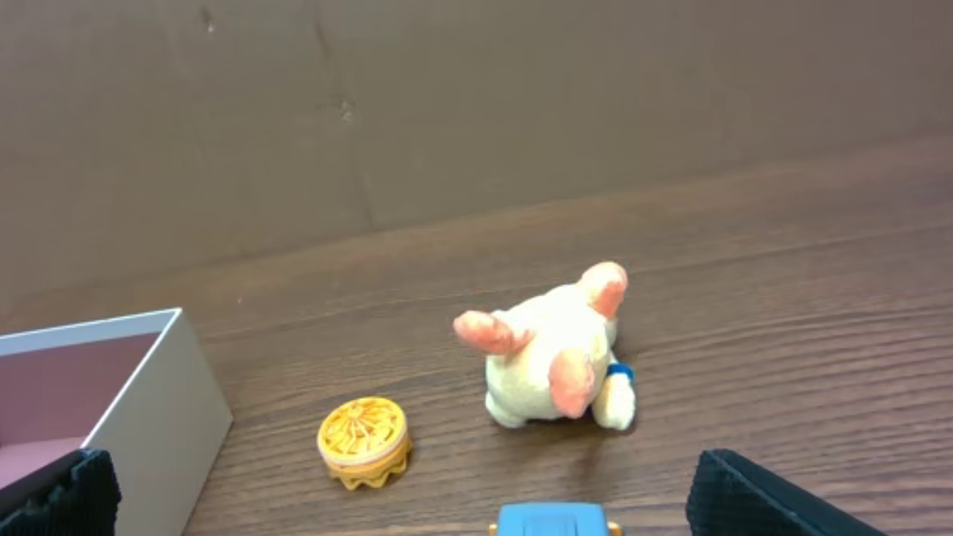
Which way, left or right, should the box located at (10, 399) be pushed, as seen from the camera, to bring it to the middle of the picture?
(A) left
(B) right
(B) right

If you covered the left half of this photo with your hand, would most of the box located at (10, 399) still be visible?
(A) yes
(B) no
(B) no

